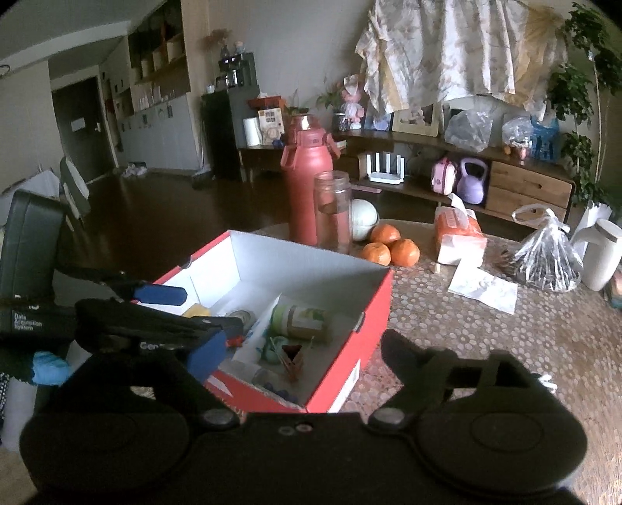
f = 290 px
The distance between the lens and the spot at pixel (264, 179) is 2.60 m.
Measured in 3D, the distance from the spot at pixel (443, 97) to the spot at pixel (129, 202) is 3.20 m.
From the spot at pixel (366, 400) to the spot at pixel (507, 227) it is 1.56 m.
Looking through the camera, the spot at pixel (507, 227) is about 1.36 m away.
